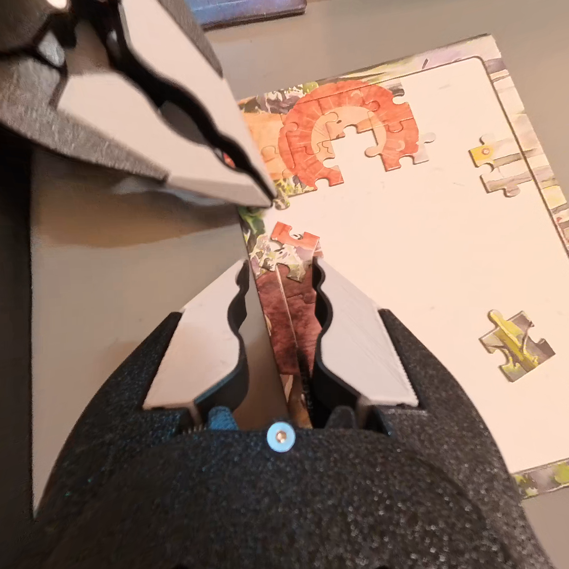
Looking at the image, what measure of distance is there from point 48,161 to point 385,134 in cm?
25.0

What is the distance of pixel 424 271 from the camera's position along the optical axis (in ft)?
0.523

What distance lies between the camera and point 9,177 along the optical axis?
6.61 inches

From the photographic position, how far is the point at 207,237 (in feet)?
0.551

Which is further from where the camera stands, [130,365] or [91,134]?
[91,134]

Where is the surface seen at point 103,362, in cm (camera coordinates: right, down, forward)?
(-12.0, 5.2, 15.9)

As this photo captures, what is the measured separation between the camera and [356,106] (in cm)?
17.6

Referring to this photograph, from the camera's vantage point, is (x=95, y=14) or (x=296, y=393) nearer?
(x=95, y=14)

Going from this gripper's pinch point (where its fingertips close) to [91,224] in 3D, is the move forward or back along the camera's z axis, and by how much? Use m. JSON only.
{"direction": "forward", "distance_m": 0.019}

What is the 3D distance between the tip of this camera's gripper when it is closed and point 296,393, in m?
0.085

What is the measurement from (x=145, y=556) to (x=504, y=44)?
1.058 feet

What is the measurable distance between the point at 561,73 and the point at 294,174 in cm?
20.8

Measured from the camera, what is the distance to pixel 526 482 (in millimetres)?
141

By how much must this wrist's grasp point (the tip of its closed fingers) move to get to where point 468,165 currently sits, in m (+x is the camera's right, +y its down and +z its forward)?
(0.131, -0.069, 0.017)

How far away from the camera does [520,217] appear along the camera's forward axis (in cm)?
16.2

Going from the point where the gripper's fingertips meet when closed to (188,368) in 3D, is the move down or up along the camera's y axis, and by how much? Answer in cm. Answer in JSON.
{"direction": "down", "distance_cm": 4.0}

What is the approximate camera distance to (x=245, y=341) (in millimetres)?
158

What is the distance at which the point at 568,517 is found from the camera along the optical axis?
5.44 inches

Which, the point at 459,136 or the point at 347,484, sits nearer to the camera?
the point at 347,484

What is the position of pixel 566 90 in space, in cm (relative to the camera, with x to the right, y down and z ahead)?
(20.3, -14.0, 17.2)

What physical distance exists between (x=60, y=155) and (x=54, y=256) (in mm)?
113

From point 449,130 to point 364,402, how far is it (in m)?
0.205

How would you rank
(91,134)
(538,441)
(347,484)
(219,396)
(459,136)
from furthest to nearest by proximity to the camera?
(459,136) → (538,441) → (91,134) → (219,396) → (347,484)

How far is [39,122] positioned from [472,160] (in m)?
0.238

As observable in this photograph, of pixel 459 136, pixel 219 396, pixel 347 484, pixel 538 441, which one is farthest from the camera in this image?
pixel 459 136

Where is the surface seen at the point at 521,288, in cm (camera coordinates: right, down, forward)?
(15.5, 0.2, 15.6)

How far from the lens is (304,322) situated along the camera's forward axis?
0.158 meters
